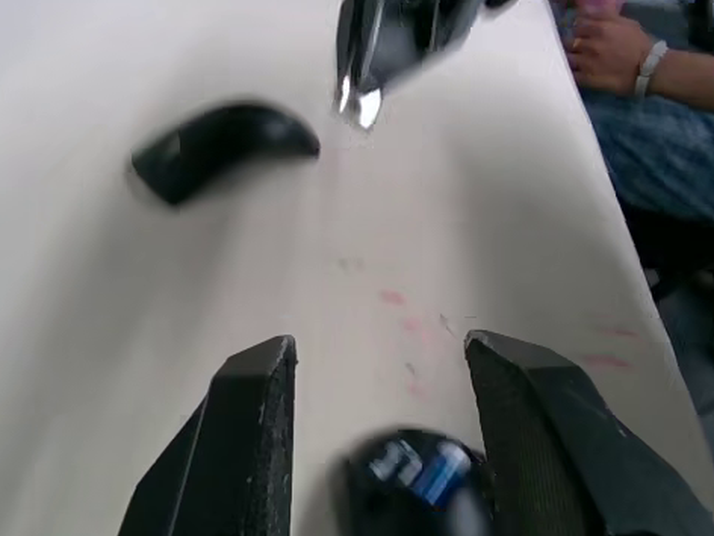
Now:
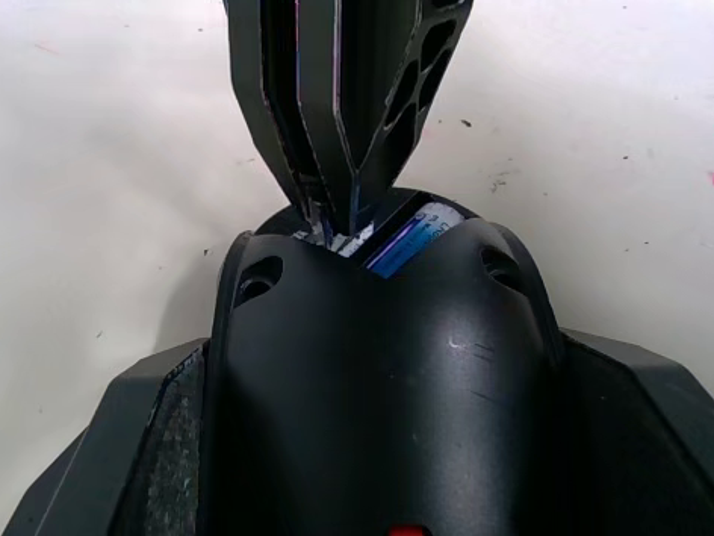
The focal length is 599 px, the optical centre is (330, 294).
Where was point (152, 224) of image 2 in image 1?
hidden
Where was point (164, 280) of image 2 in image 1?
hidden
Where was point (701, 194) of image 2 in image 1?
hidden
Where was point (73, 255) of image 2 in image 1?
hidden
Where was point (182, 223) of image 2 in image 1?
hidden
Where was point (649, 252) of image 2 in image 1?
hidden
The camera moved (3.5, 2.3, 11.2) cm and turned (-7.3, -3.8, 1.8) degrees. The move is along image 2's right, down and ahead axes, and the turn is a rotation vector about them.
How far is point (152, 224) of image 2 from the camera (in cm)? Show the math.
Same point in image 1: hidden, so can't triangulate
Depth by eye ~ 13.9 cm
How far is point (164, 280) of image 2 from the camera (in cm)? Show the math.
Same point in image 1: hidden, so can't triangulate
Depth by eye ~ 13.0 cm
